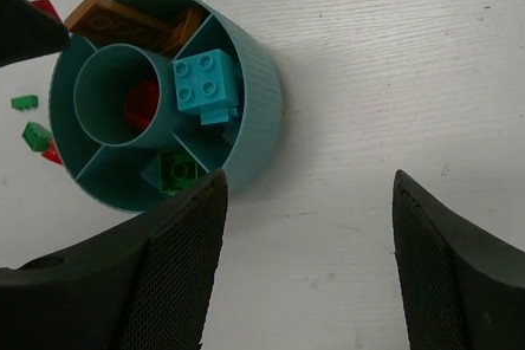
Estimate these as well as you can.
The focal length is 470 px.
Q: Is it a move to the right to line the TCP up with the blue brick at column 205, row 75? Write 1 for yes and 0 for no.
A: 0
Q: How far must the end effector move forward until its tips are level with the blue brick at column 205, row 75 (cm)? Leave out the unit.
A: 11.6
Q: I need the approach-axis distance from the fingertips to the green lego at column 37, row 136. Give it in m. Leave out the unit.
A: 0.175
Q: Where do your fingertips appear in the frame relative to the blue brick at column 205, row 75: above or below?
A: below
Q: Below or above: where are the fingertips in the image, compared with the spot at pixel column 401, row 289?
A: above
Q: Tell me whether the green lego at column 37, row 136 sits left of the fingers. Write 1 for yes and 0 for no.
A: 1
